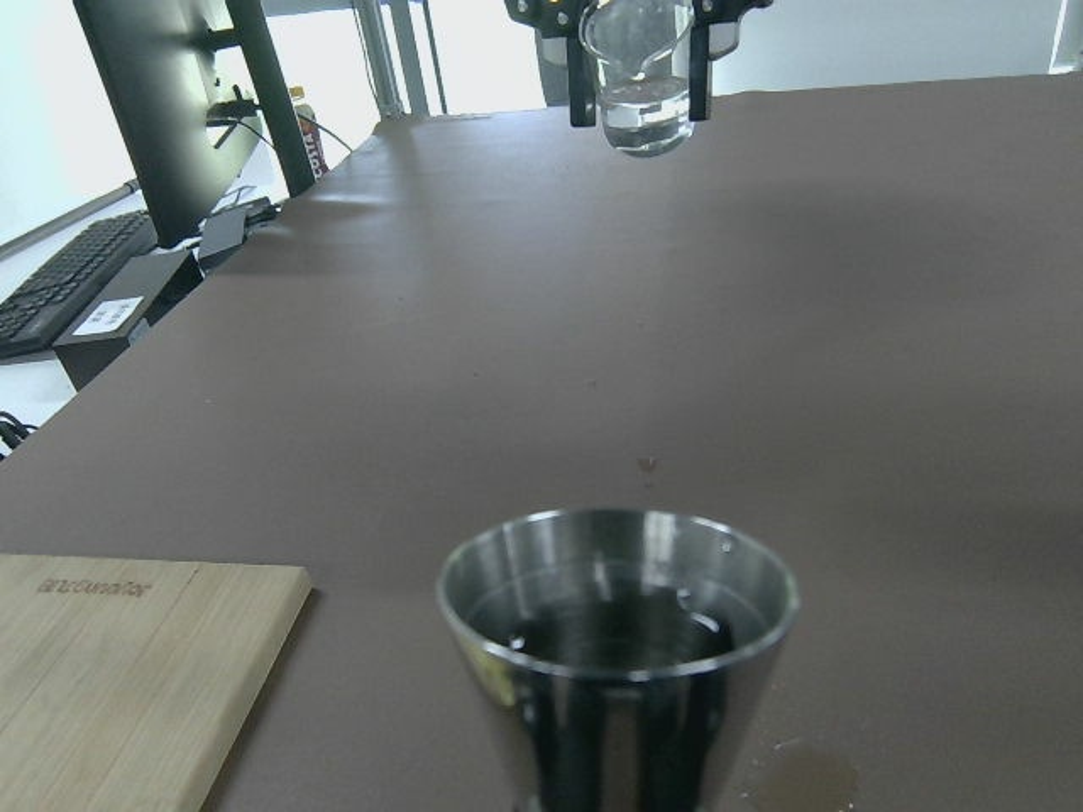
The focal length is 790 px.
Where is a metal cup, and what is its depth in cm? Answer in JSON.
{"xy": [618, 633], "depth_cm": 11.8}
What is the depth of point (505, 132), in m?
1.17
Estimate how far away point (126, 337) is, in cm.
83.1
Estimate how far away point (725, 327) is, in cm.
63.4
